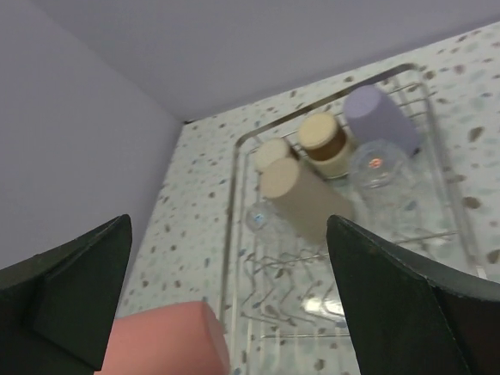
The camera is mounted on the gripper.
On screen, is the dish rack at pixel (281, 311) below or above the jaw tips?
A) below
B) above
A) below
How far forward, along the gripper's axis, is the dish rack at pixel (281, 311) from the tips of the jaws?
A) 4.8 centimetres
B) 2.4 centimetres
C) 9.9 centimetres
C) 9.9 centimetres
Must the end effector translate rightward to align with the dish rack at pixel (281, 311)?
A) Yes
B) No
A) Yes
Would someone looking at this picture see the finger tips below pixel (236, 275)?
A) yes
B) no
B) no
